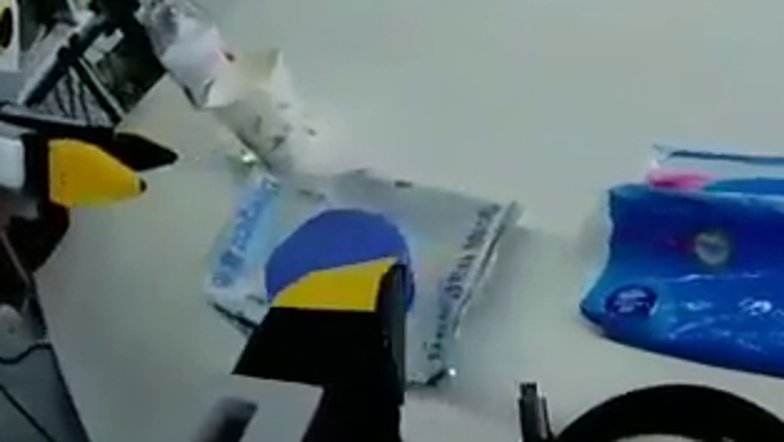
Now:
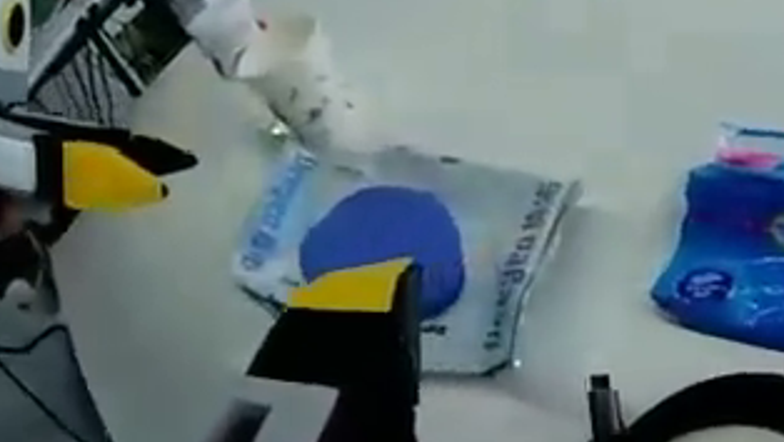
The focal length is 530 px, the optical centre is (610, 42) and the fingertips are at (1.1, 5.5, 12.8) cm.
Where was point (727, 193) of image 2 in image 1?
[650, 213]
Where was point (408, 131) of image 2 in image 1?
[366, 155]
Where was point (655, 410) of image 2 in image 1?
[583, 419]
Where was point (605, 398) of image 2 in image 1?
[533, 405]
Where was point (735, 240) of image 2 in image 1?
[663, 258]
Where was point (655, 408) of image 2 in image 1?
[583, 416]
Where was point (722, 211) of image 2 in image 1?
[647, 230]
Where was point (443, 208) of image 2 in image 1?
[394, 229]
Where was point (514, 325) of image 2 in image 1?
[451, 338]
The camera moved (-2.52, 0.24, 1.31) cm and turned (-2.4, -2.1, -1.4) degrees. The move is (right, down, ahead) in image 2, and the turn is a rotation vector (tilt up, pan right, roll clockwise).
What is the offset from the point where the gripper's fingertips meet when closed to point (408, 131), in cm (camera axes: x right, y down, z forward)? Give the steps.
Same point in image 1: (366, 155)
Lens distortion: too large to triangulate
Depth by eye ≈ 33.1 cm
Right of the camera ≈ -13.4 cm
Down from the camera ≈ 5.9 cm
From the fingertips = (right, down, depth) - fingertips = (-13.4, 5.9, 33.1) - (1.1, 5.5, 12.8) = (-14.5, 0.4, 20.3) cm
Between the fingers? no
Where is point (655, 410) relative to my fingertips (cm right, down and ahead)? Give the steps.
Same point in image 1: (583, 419)
Lens distortion: too large to triangulate
Depth by eye ≈ 16.0 cm
Right of the camera ≈ 1.7 cm
Down from the camera ≈ 13.6 cm
From the fingertips = (right, down, depth) - fingertips = (1.7, 13.6, 16.0) - (1.1, 5.5, 12.8) = (0.6, 8.1, 3.2) cm
Between the fingers? no
